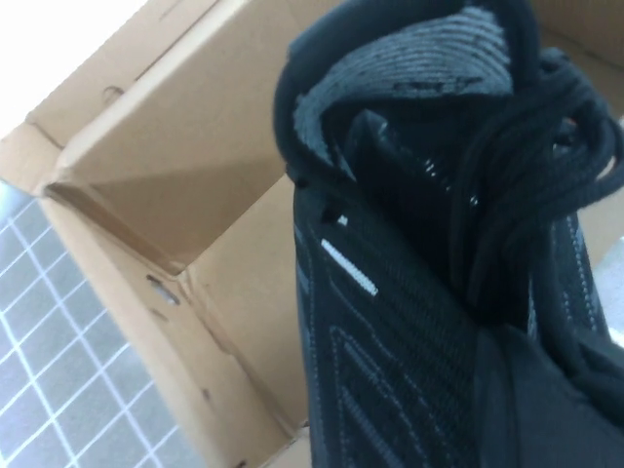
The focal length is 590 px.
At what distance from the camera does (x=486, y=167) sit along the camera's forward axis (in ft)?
0.40

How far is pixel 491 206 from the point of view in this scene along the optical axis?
12.1 centimetres

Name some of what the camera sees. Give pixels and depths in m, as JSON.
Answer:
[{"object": "shoe", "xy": [409, 272], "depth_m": 0.117}]

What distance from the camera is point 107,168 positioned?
35.2 cm

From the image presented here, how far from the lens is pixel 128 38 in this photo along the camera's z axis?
51.0 cm

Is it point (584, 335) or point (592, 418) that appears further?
point (584, 335)

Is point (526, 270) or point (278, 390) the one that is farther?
point (278, 390)

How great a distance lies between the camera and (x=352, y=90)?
118 mm

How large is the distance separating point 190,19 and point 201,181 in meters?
0.21

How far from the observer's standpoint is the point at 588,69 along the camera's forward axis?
38.3cm

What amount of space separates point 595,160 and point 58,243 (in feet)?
1.60

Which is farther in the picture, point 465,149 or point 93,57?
point 93,57

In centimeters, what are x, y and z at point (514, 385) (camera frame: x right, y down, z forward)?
(2.9, 2.0, 8.5)

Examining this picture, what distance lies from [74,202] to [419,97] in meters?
0.28

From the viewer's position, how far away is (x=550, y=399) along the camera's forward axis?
0.265 feet

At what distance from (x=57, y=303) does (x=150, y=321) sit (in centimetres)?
24.4

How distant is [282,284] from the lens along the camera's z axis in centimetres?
40.2

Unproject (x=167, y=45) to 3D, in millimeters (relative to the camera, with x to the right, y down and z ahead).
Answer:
(-125, -180, 528)
